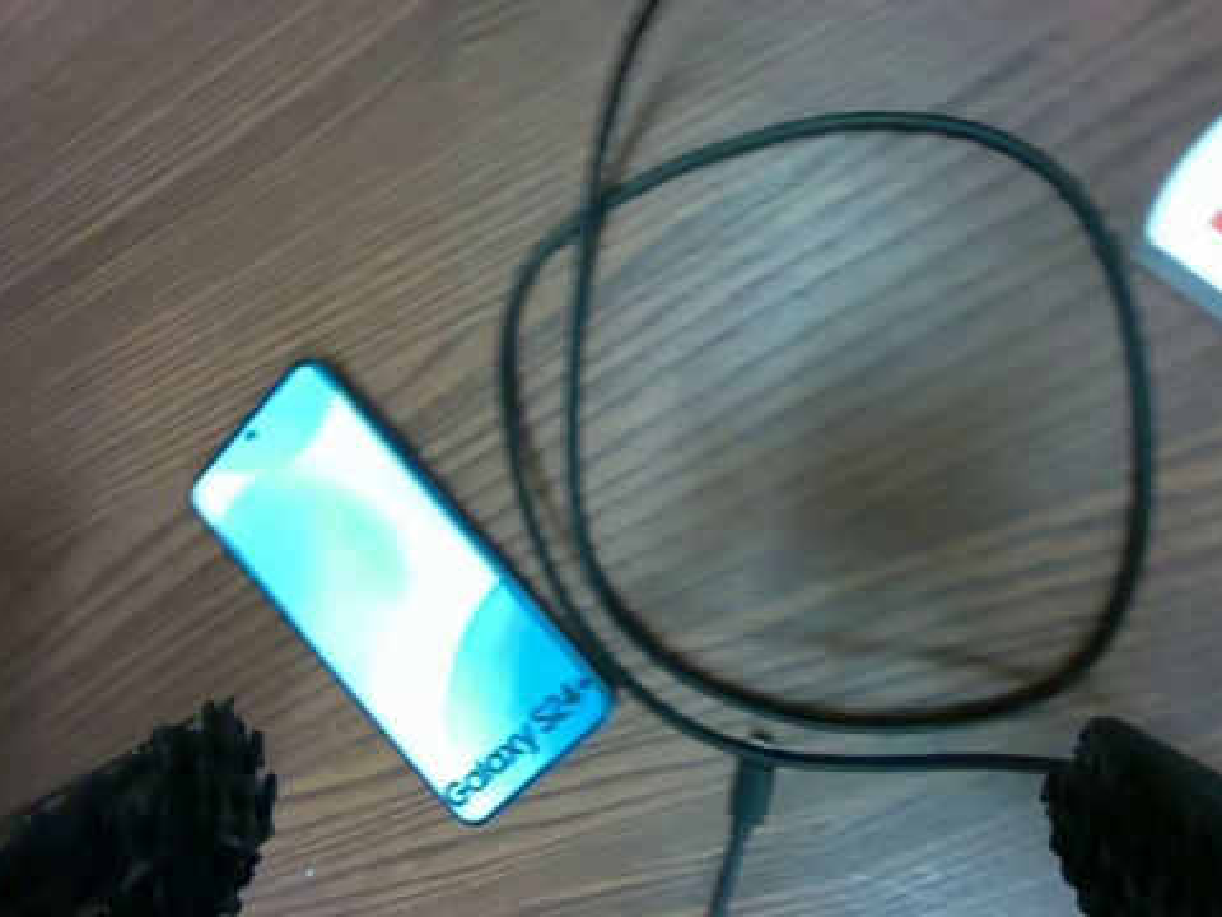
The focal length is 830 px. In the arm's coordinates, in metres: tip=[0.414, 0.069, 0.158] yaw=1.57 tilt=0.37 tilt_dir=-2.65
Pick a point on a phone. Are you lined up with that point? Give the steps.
Phone: at (431, 632)
Where the gripper would land: (774, 514)
Offset right in the image ≈ -0.113 m
Offset up in the image ≈ -0.043 m
Image right, in the arm's axes = (cos(yaw), sin(yaw)) = (cos(1.57), sin(1.57)) = (0.001, 1.000)
Image up, in the arm's axes = (-sin(yaw), cos(yaw)) = (-1.000, 0.001)
Move = offset right × image right + offset up × image up = -0.113 × (0.001, 1.000) + (-0.043) × (-1.000, 0.001) = (0.043, -0.113) m
New position = tip + move = (0.414, 0.069) + (0.043, -0.113) = (0.457, -0.044) m
Length of the move = √(0.043² + (-0.113)²) = 0.121 m
Lined up (within 0.02 m)? 0.121 ≥ 0.02, so no
